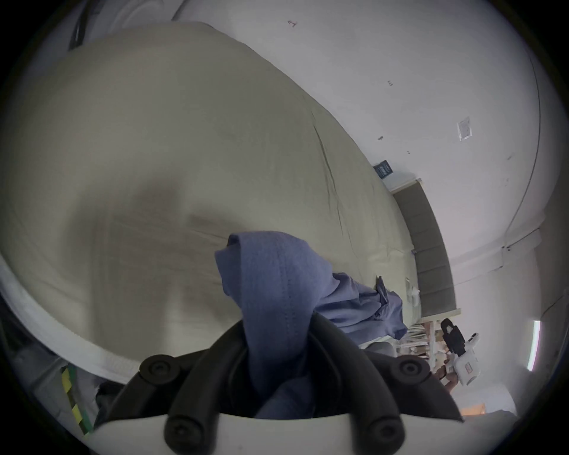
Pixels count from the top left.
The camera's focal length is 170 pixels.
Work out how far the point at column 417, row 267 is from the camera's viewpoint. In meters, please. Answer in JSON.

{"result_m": 0.977}

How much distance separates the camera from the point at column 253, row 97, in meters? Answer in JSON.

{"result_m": 0.357}

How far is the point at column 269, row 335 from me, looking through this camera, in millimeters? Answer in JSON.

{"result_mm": 65}

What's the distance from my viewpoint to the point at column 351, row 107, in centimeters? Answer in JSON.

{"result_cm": 86.3}

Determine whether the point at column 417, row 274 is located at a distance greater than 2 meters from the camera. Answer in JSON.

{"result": false}

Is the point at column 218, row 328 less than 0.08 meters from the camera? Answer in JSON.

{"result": false}

